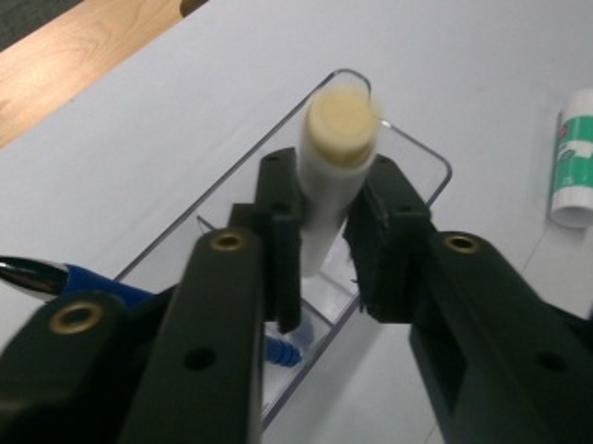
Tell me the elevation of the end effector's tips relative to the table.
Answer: about 12.5 cm
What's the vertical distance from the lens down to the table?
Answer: about 22.1 cm
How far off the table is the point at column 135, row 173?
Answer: about 0.0 cm
